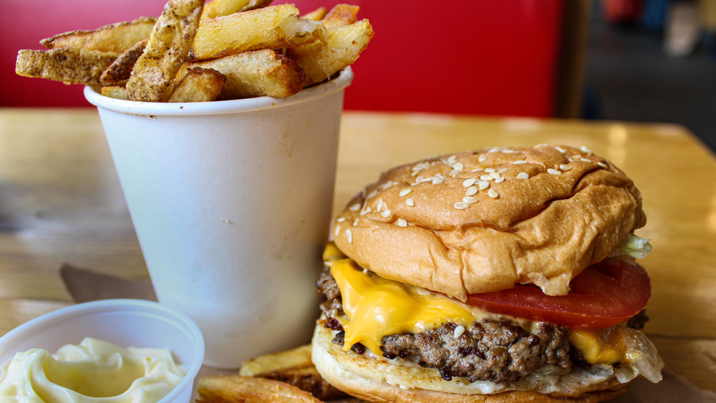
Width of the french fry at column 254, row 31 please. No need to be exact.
13 millimeters.

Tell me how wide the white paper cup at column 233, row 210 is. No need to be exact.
96 millimeters.

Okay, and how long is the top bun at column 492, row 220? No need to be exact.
108 millimeters.

